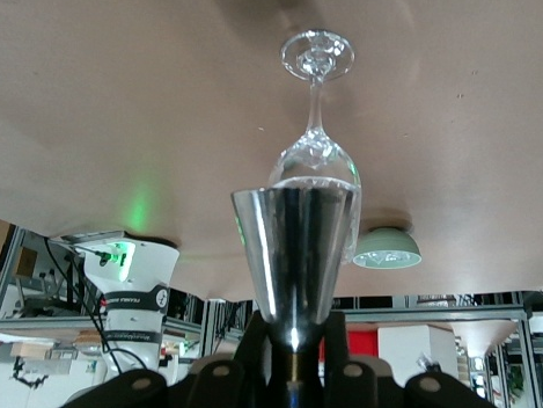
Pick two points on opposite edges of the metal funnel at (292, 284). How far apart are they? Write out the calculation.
Real size ≈ 4.9 cm
Edge pixels: (292, 188), (292, 351)
Size in the image = 351 - 188 = 163 px
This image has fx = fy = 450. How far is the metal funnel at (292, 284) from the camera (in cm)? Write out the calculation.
Depth = focal length · real size / size in the image = 450 · 4.9 / 163 = 13.5 cm
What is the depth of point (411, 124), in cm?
53.7
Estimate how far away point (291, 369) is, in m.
0.132
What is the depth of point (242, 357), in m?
0.128
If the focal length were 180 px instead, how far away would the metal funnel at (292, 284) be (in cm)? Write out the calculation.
Depth = focal length · real size / size in the image = 180 · 4.9 / 163 = 5.4 cm
